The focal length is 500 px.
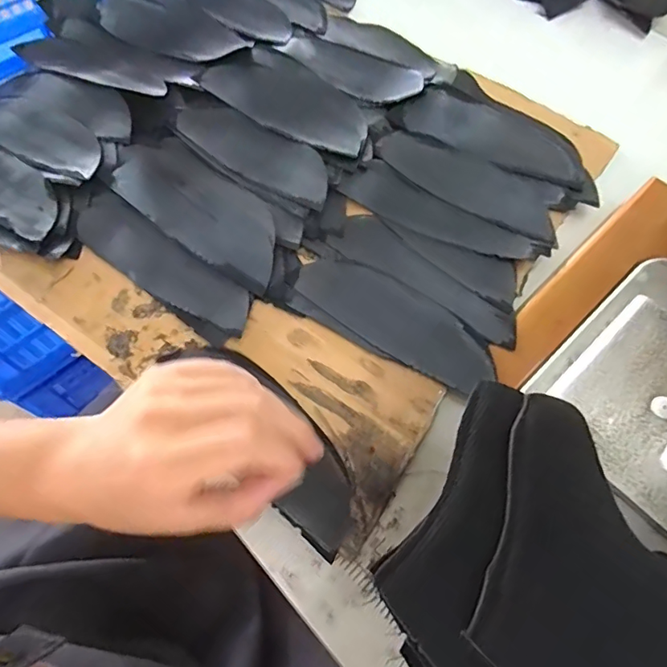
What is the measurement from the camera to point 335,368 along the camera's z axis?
29.2cm

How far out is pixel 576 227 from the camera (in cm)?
35.2

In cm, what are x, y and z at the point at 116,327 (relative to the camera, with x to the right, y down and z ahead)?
(-13.1, -0.4, 30.0)

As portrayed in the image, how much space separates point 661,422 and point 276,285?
0.228m

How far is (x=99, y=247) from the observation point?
32.1cm

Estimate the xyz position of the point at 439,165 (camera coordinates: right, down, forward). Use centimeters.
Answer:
(7.6, -12.1, 35.6)

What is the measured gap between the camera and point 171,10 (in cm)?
40.5

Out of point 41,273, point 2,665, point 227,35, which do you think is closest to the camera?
point 2,665

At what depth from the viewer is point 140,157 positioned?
0.349 meters

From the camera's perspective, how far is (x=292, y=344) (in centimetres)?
29.9

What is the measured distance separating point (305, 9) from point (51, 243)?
0.297m

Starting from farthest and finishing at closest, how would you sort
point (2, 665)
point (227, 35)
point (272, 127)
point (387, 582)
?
1. point (227, 35)
2. point (272, 127)
3. point (2, 665)
4. point (387, 582)

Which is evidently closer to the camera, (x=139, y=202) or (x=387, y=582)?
(x=387, y=582)

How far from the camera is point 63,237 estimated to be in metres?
0.322

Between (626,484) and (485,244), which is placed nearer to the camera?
(626,484)

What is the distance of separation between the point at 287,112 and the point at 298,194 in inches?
2.99

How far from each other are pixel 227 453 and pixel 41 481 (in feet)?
0.313

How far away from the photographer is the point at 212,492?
0.725 feet

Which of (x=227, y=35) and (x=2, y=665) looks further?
(x=227, y=35)

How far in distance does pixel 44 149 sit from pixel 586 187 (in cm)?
37.9

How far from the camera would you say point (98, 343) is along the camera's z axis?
0.969 feet

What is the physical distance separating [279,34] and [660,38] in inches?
13.20

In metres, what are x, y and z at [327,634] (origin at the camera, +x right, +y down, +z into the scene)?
(-0.003, 0.145, 0.239)
